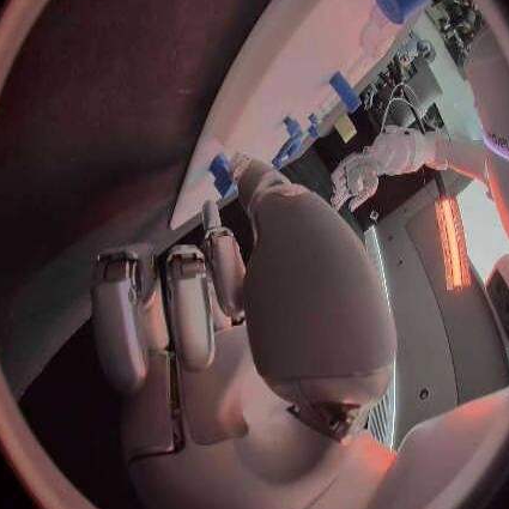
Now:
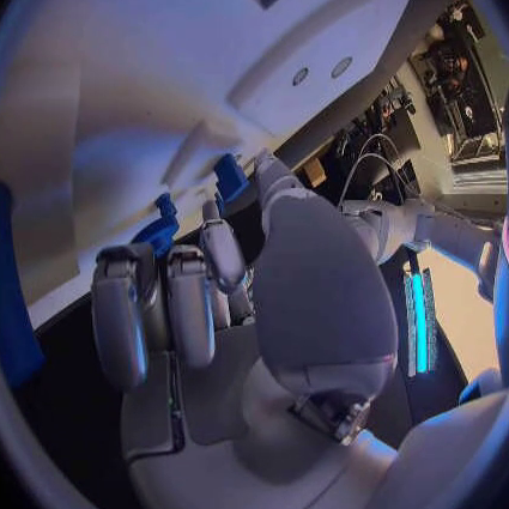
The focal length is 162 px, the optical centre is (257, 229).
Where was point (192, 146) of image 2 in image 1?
[330, 94]
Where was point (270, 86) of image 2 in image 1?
[354, 74]
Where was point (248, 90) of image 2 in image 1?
[349, 76]
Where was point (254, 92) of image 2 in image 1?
[350, 76]
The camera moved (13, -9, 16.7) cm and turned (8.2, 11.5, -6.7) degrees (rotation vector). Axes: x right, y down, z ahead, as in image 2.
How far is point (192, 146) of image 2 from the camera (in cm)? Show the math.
Same point in image 1: (330, 94)
Lens distortion: too large to triangulate
Estimated depth ≈ 9.0 cm
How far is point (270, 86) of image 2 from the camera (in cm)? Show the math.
Same point in image 1: (354, 74)
Lens distortion: too large to triangulate
Estimated depth ≈ 8.1 cm
